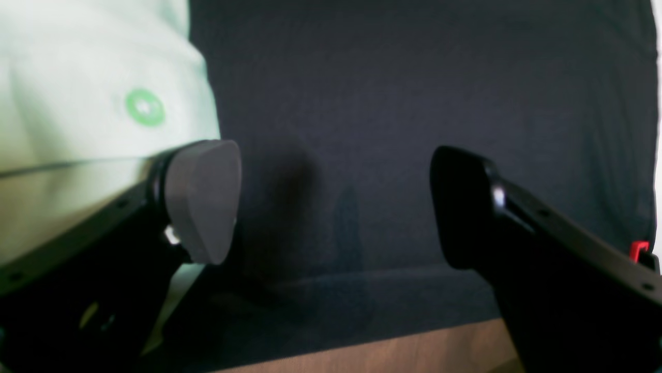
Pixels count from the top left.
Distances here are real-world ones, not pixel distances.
Say how far the spot at pixel 359,109 is from the spot at pixel 492,314. 21.3 cm
Using depth, how far is the spot at pixel 455,29 from the spot at pixel 315,268? 19.4 cm
Does the spot at pixel 455,29 lie farther from the camera than the spot at pixel 273,160? Yes
Quick one: depth of the spot at pixel 315,268? 18.6 cm
I want to know how far the spot at pixel 437,351 is from the camera. 23.1 cm
How much distance separates the camera from the spot at pixel 359,109? 18.4 cm
I'm wondering how far the spot at pixel 273,160 is from the spot at pixel 349,242. 7.5 cm
